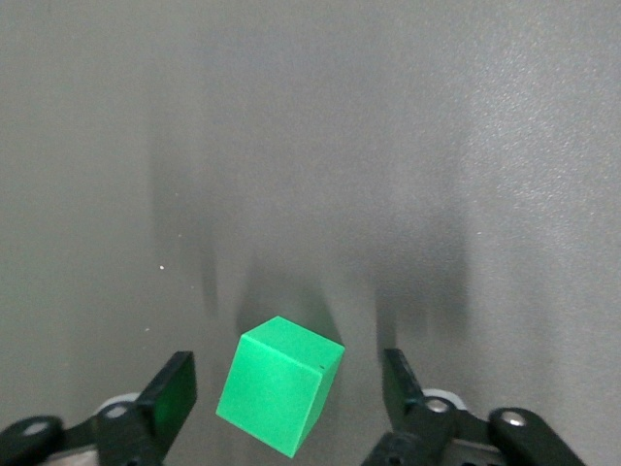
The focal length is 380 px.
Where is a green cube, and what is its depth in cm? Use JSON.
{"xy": [279, 396], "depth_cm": 13.6}
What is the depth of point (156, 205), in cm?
19.7
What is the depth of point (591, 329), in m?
0.137
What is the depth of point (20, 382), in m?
0.227
